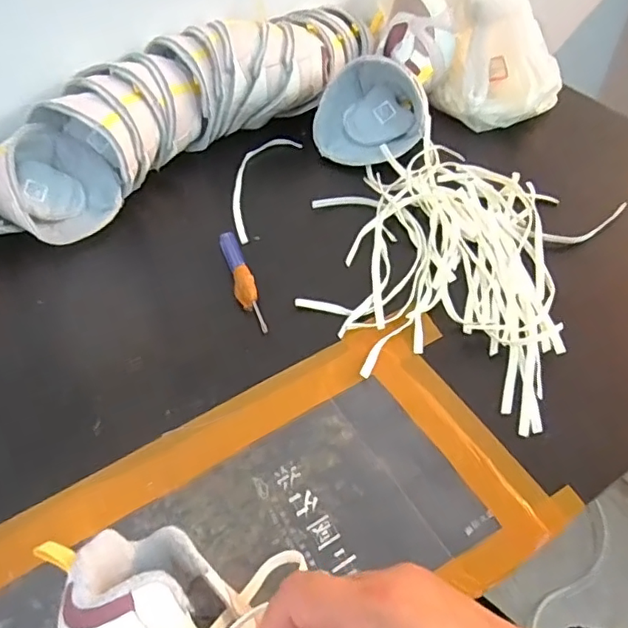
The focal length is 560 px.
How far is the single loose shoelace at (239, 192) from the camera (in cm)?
59.7
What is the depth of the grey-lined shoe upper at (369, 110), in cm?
60.3
